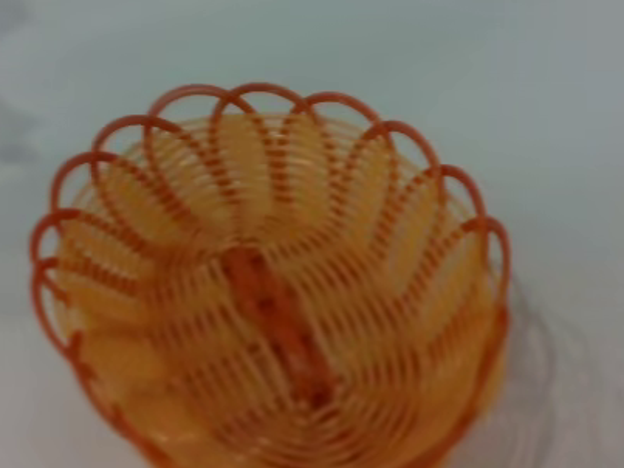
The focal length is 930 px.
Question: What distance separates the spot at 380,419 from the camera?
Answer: 29.9 cm

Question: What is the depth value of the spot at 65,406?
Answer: 32.2 cm

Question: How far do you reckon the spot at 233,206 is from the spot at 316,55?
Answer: 13.6 cm

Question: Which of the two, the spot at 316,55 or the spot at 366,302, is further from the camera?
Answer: the spot at 316,55

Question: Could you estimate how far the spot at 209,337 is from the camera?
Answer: 33.0 cm

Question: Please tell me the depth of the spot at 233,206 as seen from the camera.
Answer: 36.3 cm

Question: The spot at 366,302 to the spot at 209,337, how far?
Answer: 5.7 cm

